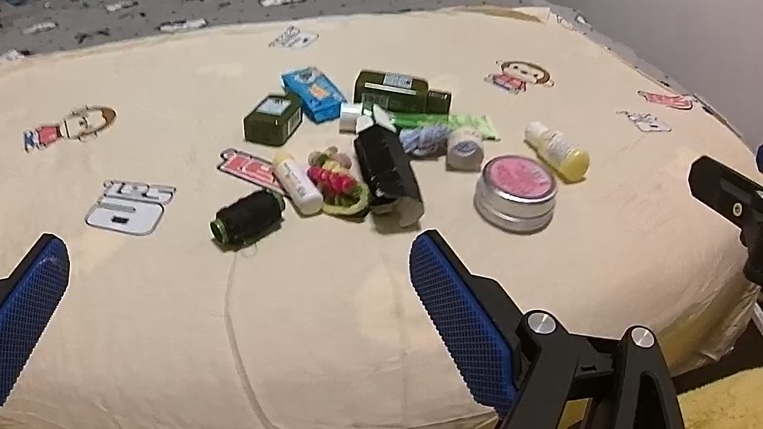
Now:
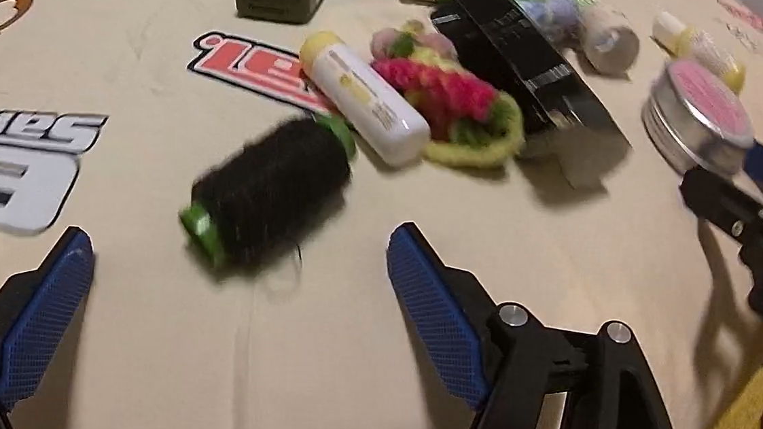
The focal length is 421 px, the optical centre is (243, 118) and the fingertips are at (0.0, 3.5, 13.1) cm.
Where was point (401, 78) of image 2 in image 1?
[314, 175]
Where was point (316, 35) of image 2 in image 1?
[281, 154]
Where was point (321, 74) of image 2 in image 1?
[279, 173]
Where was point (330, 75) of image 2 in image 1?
[282, 174]
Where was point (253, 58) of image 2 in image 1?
[250, 165]
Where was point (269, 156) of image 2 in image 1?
[247, 203]
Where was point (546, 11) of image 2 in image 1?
[420, 135]
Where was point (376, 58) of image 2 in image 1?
[310, 165]
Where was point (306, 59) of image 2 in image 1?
[274, 166]
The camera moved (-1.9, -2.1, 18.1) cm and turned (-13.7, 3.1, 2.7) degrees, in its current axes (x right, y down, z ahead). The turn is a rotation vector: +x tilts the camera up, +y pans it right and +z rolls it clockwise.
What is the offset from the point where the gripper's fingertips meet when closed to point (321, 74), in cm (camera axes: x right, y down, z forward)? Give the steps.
In image 1: (279, 173)
Lens distortion: small
Without the rotation = (279, 173) rotated by (13.7, -3.1, -2.7) degrees = (256, 71)
Shift in x = 256 - 321 = -65 px
Pixels from centre = 256 - 243 = 13 px
Depth = (focal length * move right - pixels from centre * move ahead) / shift = (421 * (-1.9) - 13 * 18.1) / (-65) = (-799.9 - 235.3) / (-65) = -1035.2 / (-65) = 15.9 cm
Right of the camera = (x - centre x) * depth / focal length = (321 - 243) * 15.9 / 421 = 2.9 cm
Down from the camera = (y - centre y) * depth / focal length = (74 - 118) * 15.9 / 421 = -1.7 cm
Offset = (right, down, depth) - fingertips = (2.9, -1.7, 15.9) - (0.0, 3.5, 13.1) = (2.9, -5.2, 2.8) cm
Between the fingers? no
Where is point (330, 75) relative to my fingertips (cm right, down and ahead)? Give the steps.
In image 1: (282, 174)
Lens distortion: small
Without the rotation = (282, 174) rotated by (13.7, -3.1, -2.7) degrees = (259, 71)
Shift in x = 259 - 330 = -71 px
Pixels from centre = 259 - 243 = 16 px
Depth = (focal length * move right - pixels from centre * move ahead) / shift = (421 * (-1.9) - 16 * 18.1) / (-71) = (-799.9 - 289.6) / (-71) = -1089.5 / (-71) = 15.3 cm
Right of the camera = (x - centre x) * depth / focal length = (330 - 243) * 15.3 / 421 = 3.2 cm
Down from the camera = (y - centre y) * depth / focal length = (75 - 118) * 15.3 / 421 = -1.6 cm
Offset = (right, down, depth) - fingertips = (3.2, -1.6, 15.3) - (0.0, 3.5, 13.1) = (3.2, -5.1, 2.2) cm
Between the fingers? no
